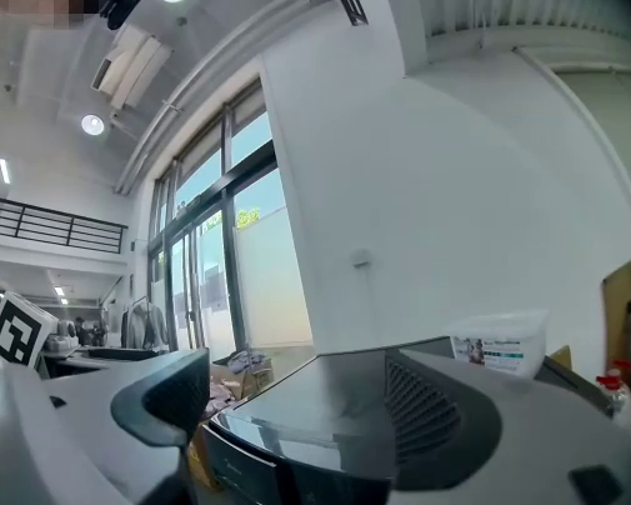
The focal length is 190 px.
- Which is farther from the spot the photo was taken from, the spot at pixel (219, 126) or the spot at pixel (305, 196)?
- the spot at pixel (219, 126)
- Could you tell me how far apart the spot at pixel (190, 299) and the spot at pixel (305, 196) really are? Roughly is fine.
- 7 ft
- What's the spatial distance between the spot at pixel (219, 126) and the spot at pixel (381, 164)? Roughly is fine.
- 10 ft
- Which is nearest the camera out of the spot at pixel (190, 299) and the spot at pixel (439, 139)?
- the spot at pixel (439, 139)
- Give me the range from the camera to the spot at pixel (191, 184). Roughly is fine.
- 9 ft
